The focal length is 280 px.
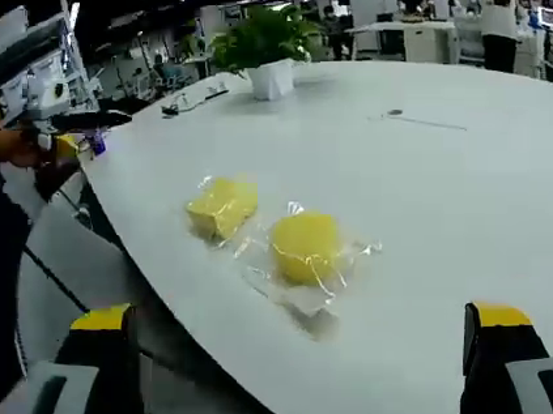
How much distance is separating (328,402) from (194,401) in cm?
12.8

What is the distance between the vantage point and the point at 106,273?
16.04 inches

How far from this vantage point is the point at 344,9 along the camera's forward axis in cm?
403.0

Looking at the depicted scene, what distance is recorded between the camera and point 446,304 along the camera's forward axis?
8.61 inches

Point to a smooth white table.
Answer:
[509,205]

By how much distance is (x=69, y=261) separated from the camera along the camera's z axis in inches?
17.73

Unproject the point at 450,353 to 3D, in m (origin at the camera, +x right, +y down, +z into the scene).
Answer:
(0.157, 0.141, 0.193)

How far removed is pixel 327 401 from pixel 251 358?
80 millimetres

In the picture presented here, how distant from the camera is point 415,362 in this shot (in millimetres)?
200

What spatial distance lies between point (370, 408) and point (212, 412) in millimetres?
142

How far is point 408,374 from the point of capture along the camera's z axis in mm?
195

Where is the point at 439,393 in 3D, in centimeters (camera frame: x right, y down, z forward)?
(13.8, 17.1, 17.0)

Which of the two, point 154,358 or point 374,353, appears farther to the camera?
point 154,358

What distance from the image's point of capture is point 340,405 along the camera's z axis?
0.189m

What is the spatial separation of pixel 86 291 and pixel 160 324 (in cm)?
18.3

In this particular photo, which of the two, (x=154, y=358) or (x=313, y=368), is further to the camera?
(x=154, y=358)

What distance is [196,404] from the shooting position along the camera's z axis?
0.685ft
